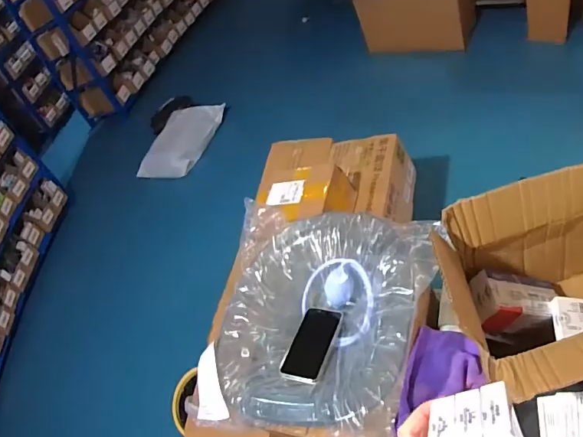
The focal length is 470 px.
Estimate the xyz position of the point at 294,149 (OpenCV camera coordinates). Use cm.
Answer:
(0.7, -23.8, 163.9)

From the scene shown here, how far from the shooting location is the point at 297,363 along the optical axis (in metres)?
0.775

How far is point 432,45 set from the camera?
2396 millimetres

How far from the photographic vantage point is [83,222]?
256.0 cm

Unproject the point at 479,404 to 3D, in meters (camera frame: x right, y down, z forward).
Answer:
(0.118, 0.126, 0.278)

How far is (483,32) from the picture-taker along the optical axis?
2322mm

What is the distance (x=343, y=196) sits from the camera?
133.0 cm

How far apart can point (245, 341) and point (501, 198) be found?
1.654 feet

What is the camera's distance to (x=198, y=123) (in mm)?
2603

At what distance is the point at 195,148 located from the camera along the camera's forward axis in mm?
2585

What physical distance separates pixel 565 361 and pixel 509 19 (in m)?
2.338

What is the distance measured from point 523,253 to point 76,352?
202.1cm

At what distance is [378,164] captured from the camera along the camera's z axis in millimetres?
1431

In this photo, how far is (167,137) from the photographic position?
255.3 centimetres

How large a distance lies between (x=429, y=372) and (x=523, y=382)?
0.918 ft

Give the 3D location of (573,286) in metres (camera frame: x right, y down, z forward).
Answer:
(0.471, 0.118, 0.687)
